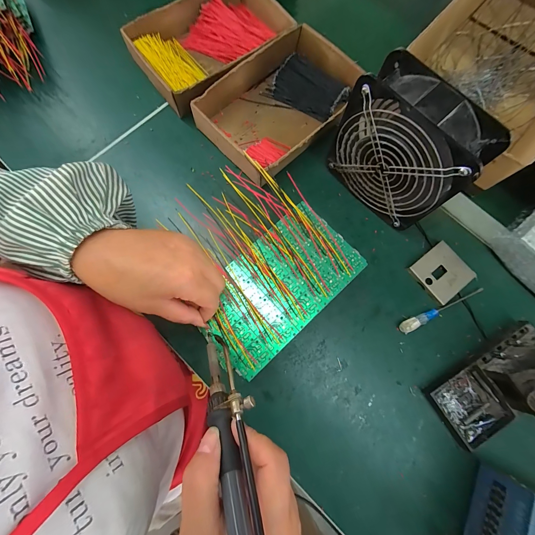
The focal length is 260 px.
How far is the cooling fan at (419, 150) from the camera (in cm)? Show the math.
Edges: (357, 79), (477, 178)
Actual span parallel to the image plane: about 18.7 cm
Span in the image = sqrt((477 - 357)^2 + (178 - 79)^2) = 156 px
Distance = focal length * actual span / span in the image = 260 * 18.7 / 156 = 31.2 cm
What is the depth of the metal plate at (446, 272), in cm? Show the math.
Edges: (425, 253), (460, 291)
Actual span parallel to the image plane: about 6.9 cm
Span in the image = sqrt((460 - 425)^2 + (291 - 253)^2) = 52 px
Distance = focal length * actual span / span in the image = 260 * 6.9 / 52 = 34.5 cm
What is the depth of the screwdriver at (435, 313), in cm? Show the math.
Edges: (398, 328), (483, 289)
Actual span parallel to the image plane: about 12.1 cm
Span in the image = sqrt((483 - 398)^2 + (328 - 289)^2) = 94 px
Distance = focal length * actual span / span in the image = 260 * 12.1 / 94 = 33.5 cm
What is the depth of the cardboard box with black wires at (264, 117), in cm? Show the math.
Edges: (219, 150), (340, 50)
Actual span parallel to the image plane: about 23.2 cm
Span in the image = sqrt((340 - 219)^2 + (150 - 50)^2) = 157 px
Distance = focal length * actual span / span in the image = 260 * 23.2 / 157 = 38.4 cm
